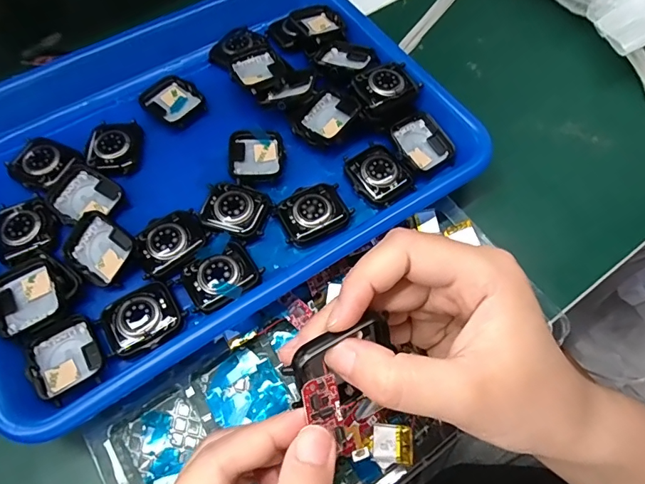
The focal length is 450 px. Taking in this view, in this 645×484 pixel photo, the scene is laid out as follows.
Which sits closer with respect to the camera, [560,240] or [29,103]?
[29,103]

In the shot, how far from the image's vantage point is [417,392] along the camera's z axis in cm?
15.6

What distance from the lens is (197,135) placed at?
325mm

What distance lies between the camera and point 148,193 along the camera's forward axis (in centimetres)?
30.0

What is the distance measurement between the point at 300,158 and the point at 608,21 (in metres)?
0.283

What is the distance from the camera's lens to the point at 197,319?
260 mm

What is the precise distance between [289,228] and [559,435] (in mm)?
181

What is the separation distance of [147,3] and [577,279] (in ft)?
7.573

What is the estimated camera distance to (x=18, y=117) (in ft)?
1.078

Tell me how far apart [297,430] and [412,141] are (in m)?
0.224

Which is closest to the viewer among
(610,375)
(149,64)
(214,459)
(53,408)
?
(214,459)

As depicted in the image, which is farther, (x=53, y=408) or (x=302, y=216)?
(x=302, y=216)

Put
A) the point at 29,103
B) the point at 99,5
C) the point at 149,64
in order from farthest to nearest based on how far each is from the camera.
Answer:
the point at 99,5
the point at 149,64
the point at 29,103

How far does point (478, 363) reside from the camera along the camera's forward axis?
0.537 ft

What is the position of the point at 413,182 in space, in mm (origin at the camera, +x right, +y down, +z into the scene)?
(62, -40, 303)

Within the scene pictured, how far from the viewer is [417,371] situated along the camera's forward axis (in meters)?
0.159

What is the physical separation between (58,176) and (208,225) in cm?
11.4

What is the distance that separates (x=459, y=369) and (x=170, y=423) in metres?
0.173

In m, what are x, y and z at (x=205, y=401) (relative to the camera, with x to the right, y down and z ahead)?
(-0.068, 0.092, 0.257)

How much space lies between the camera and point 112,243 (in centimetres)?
27.6

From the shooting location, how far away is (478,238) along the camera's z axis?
0.290 meters

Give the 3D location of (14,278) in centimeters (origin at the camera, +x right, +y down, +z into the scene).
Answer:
(-18.4, 2.2, 26.6)

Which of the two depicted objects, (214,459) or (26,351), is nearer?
(214,459)
